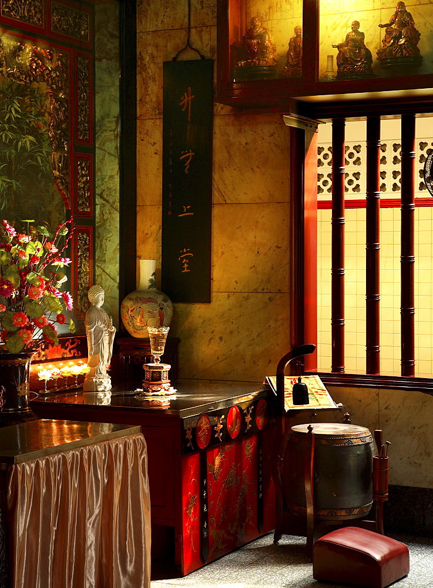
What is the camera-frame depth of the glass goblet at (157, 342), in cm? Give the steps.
Opposite edges: (158, 327), (158, 363)
True span parallel to the image plane ≈ 22.1 cm
Apparent span = 363 - 327 = 36 px
Focal length ≈ 850 px
Depth = focal length × true span / apparent span = 850 × 22.1 / 36 = 521.8 cm
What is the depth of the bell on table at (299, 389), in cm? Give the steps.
Opposite edges: (299, 376), (301, 405)
True span parallel to the image plane ≈ 17.7 cm
Apparent span = √((301 - 299)² + (405 - 376)²) = 29 px
Depth = focal length × true span / apparent span = 850 × 17.7 / 29 = 518.8 cm
